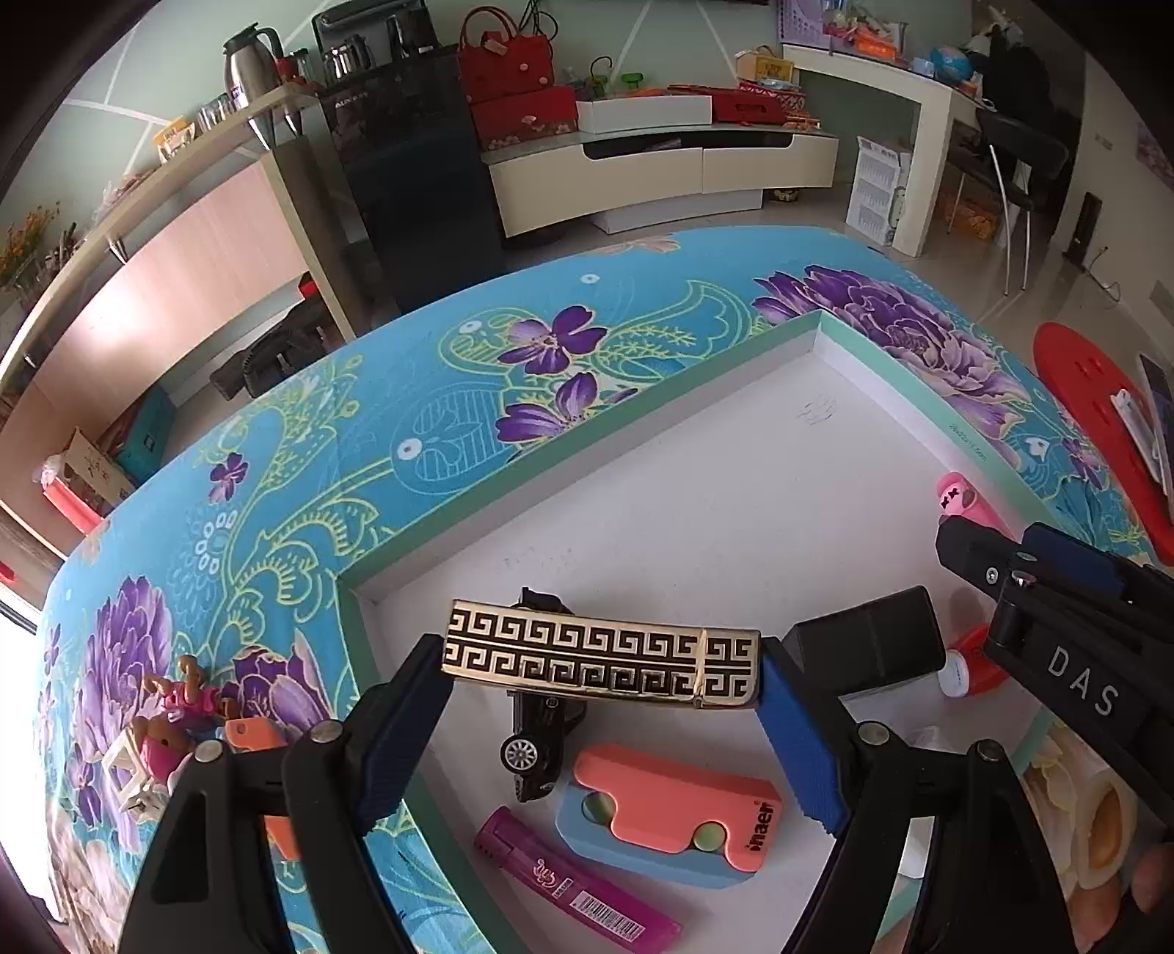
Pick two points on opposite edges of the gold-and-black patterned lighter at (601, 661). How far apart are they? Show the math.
Real span ~ 1.9 cm
Edges: (597, 699), (607, 620)
Span in the image = sqrt((607 - 597)**2 + (699 - 620)**2) = 80 px
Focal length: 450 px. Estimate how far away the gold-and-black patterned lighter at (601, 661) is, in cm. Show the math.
Depth = focal length * real span / span in the image = 450 * 1.9 / 80 = 10.7 cm
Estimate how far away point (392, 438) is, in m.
0.238
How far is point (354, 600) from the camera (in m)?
0.171
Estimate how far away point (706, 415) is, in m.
0.223
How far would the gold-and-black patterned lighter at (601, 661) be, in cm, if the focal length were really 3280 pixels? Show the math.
Depth = focal length * real span / span in the image = 3280 * 1.9 / 80 = 77.9 cm
